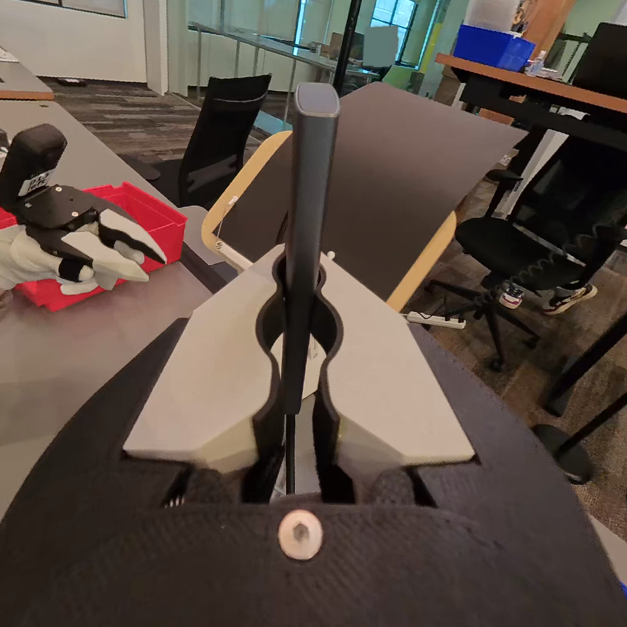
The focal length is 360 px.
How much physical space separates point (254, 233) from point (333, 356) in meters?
0.471

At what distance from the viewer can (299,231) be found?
0.090m

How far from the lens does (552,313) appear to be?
237.5 cm

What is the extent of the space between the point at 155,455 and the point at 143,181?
1288mm

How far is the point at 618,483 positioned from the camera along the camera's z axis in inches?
60.29

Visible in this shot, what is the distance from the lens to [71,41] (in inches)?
152.47

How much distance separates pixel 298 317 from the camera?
0.114 meters

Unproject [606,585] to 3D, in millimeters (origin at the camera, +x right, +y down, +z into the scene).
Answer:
(39, 36, 53)

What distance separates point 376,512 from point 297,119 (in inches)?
2.81

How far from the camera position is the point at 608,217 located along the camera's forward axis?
163.6 cm

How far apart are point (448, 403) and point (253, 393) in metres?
0.040

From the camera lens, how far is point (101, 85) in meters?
4.309

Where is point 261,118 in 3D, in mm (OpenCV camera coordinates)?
(-696, -2522, 4424)

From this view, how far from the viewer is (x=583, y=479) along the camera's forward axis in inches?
58.25

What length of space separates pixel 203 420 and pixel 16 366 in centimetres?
59.3

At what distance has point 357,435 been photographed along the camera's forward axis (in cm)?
7.0

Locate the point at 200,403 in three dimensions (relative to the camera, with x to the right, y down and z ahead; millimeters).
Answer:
(-23, 18, 73)

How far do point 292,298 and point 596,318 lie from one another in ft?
10.060
